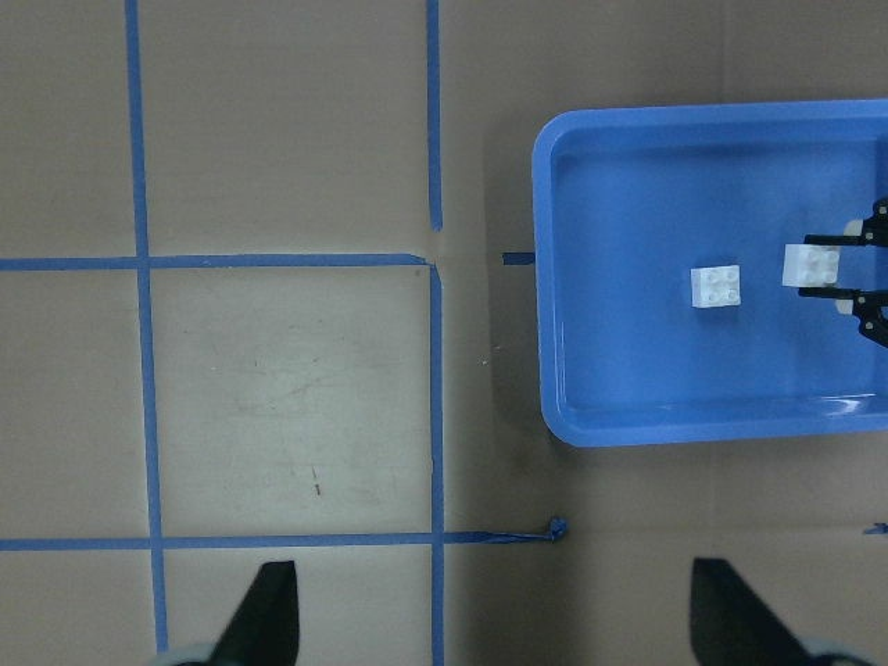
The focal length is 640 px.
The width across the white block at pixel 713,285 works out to 1.5 in.
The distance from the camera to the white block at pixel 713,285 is 20.4 in.
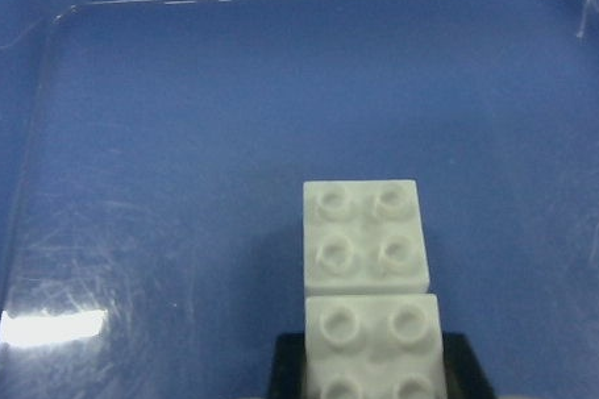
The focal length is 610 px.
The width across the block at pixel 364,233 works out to 1.2 in.
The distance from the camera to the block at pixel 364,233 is 6.3 in.
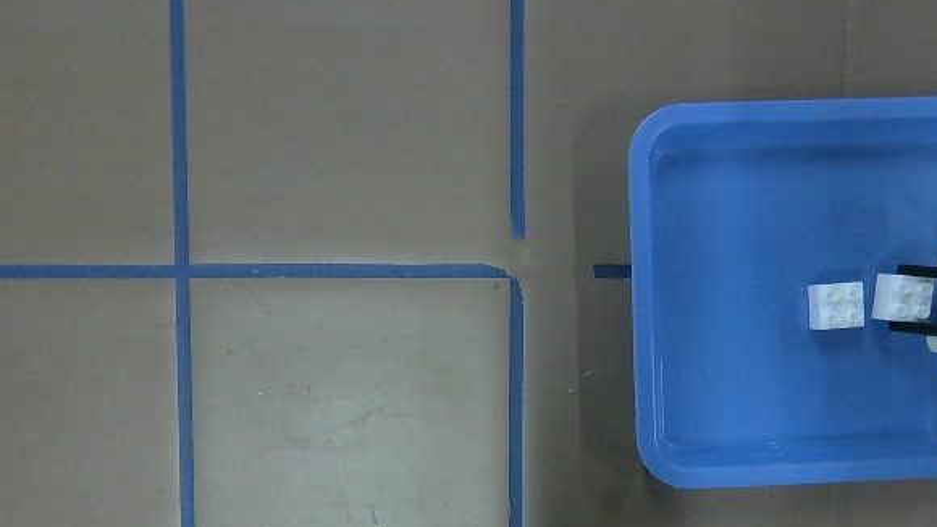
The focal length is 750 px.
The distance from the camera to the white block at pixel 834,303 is 20.8 in.
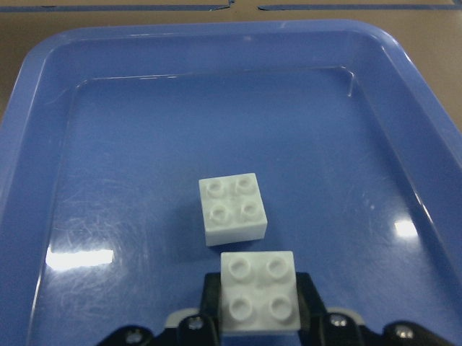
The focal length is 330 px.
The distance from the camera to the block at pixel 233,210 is 6.8 in.
